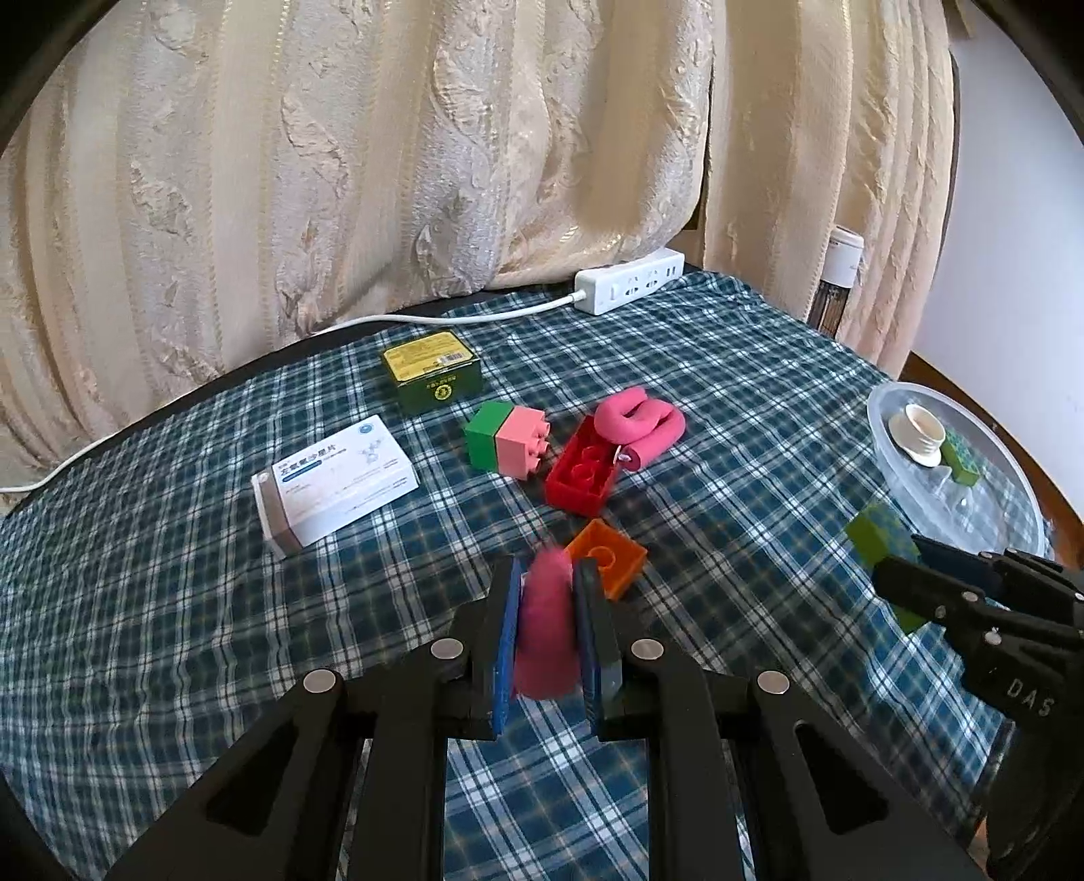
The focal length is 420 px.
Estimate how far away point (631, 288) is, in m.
0.440
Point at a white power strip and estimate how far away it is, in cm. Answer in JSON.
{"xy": [611, 286], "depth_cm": 41.3}
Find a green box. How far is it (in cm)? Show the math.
Pixel: (434, 371)
Opposite edges: (394, 384), (477, 356)
Apparent size = sqrt((477 - 394)^2 + (384 - 356)^2) = 88 px
Physical size ≈ 6.4 cm
Depth = focal length * physical size / apparent size = 420 * 6.4 / 88 = 30.5 cm
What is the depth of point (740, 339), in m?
0.391
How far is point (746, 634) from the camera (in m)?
0.175
